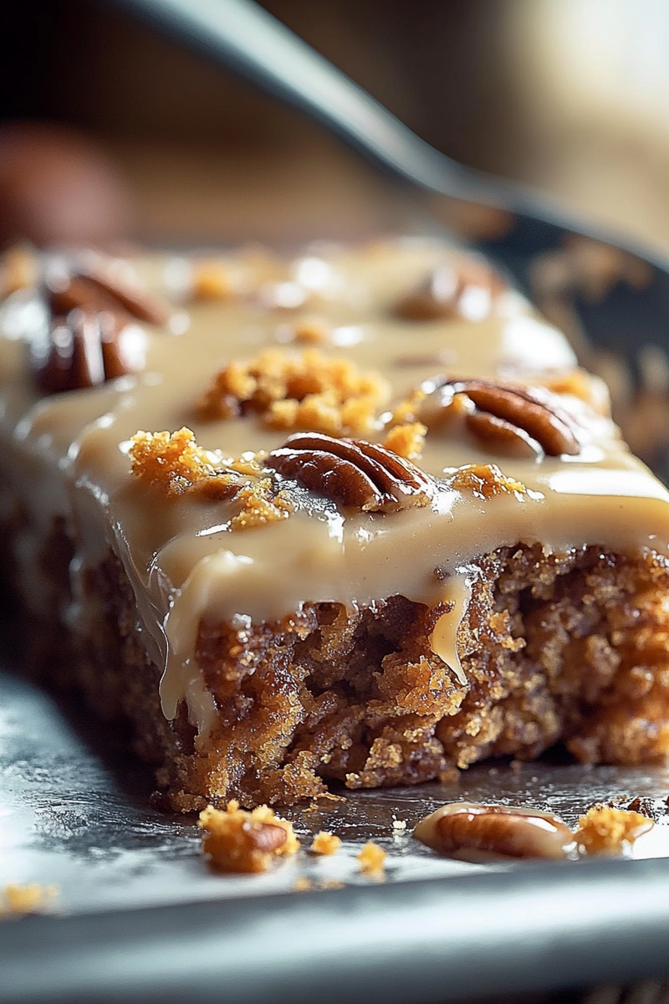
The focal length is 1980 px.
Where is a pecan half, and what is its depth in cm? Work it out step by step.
Pixel: (351, 473)
Endpoints: (273, 451), (427, 493)
Span in the image = √((427 − 273)² + (493 − 451)²) = 160 px
Actual span ≈ 2.6 cm
Depth = focal length × actual span / span in the image = 1980 × 2.6 / 160 = 32.2 cm
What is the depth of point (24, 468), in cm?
38.5
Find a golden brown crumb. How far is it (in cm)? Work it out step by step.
Pixel: (297, 392)
Endpoints: (209, 388), (385, 396)
Span in the image = √((385 − 209)² + (396 − 388)²) = 176 px
Actual span ≈ 3.2 cm
Depth = focal length × actual span / span in the image = 1980 × 3.2 / 176 = 36.0 cm
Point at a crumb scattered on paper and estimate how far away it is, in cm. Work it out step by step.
Pixel: (610, 829)
Endpoints: (574, 837), (652, 822)
Span in the image = √((652 − 574)² + (837 − 822)²) = 79 px
Actual span ≈ 1.2 cm
Depth = focal length × actual span / span in the image = 1980 × 1.2 / 79 = 30.1 cm
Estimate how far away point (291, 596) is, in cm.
31.8
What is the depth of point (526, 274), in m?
0.476
